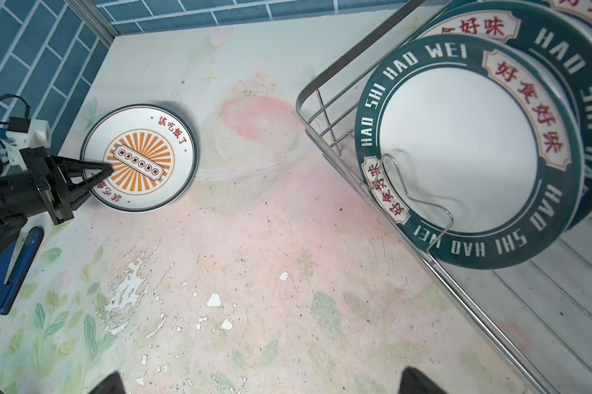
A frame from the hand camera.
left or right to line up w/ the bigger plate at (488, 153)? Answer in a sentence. The side of the gripper that the bigger plate at (488, 153) is on is the right.
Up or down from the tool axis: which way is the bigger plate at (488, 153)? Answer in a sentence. In the gripper's own frame, the vertical direction toward the bigger plate at (488, 153) is up.
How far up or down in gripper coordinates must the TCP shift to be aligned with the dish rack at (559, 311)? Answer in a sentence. The TCP, moving up or down in gripper coordinates to center on the dish rack at (559, 311), needs to go 9.2 centimeters down.
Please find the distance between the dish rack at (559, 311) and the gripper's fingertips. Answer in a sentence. The distance from the fingertips to the dish rack at (559, 311) is 32.1 centimeters.
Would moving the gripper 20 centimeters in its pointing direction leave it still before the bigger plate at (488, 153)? No.
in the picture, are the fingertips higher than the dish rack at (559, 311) No.
